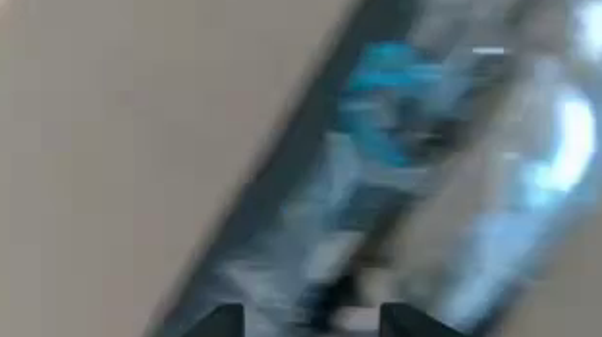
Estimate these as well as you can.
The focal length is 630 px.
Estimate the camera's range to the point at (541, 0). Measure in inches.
~10.5 in
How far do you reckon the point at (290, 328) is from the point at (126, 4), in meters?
~0.171 m
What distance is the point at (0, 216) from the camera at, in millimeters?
~305 mm
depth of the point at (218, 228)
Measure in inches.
~11.1 in
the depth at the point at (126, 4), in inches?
~11.9 in
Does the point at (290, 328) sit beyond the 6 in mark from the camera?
Yes
